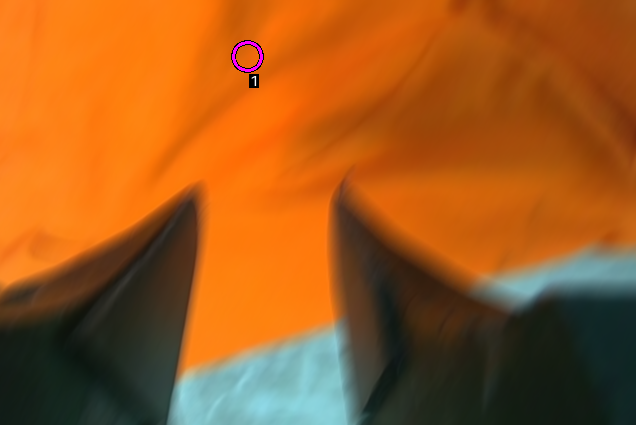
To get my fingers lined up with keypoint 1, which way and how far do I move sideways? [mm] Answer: left by 7
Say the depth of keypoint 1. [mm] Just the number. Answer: 164
